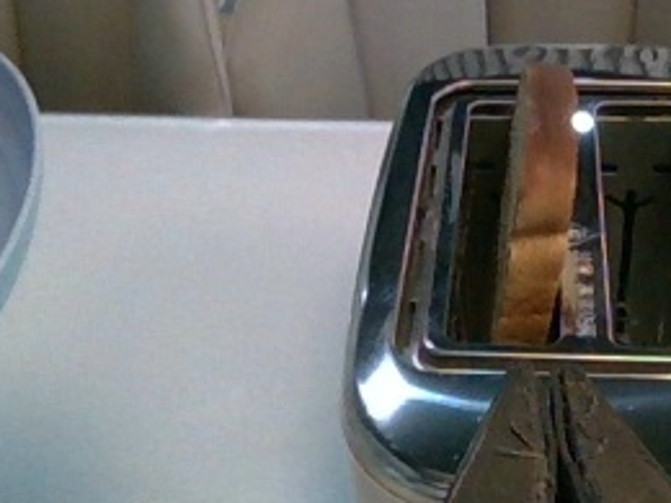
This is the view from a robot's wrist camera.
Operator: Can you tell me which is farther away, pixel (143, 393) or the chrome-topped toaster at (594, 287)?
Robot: pixel (143, 393)
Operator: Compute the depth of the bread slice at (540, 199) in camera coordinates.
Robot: 33.1 centimetres
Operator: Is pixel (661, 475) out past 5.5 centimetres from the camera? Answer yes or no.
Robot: yes
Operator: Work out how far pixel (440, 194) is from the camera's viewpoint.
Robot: 38.6 centimetres
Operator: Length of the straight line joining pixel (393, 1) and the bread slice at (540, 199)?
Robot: 60.8 centimetres
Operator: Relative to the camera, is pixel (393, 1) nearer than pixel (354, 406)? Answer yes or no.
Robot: no
